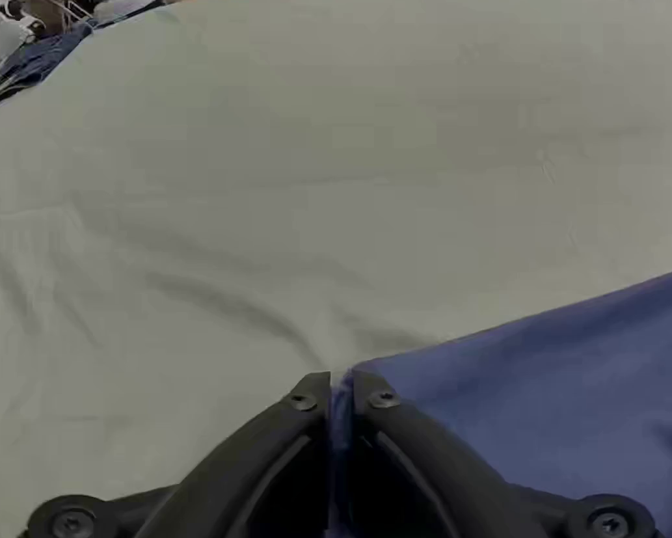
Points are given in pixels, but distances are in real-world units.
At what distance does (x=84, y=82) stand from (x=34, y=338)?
42.0 centimetres

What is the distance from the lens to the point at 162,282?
0.198m

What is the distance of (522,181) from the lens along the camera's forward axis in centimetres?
19.6

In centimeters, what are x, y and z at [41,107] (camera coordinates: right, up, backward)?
(-43.9, 22.1, -39.7)

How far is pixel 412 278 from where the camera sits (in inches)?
6.96

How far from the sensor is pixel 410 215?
0.645 ft

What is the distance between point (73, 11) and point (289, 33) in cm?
423.2

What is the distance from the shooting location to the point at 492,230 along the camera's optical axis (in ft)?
0.600

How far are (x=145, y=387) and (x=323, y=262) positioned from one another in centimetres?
11.2

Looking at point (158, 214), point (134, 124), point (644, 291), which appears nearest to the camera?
point (644, 291)

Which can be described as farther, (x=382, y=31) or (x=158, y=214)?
(x=382, y=31)

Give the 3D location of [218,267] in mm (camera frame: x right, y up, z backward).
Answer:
(-64, 0, -198)

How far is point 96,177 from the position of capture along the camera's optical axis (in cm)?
26.7

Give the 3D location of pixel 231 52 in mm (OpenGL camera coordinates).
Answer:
(-120, 242, -358)

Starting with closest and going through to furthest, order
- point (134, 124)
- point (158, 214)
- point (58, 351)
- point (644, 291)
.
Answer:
point (644, 291), point (58, 351), point (158, 214), point (134, 124)

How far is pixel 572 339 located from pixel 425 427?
8.3 centimetres

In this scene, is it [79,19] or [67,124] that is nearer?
[67,124]

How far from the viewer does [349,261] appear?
188mm

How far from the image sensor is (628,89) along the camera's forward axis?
226 mm

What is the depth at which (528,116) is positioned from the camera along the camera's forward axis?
0.225 metres

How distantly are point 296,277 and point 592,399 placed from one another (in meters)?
0.145

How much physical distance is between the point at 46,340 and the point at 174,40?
0.448 metres

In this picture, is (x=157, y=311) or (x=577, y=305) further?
(x=157, y=311)
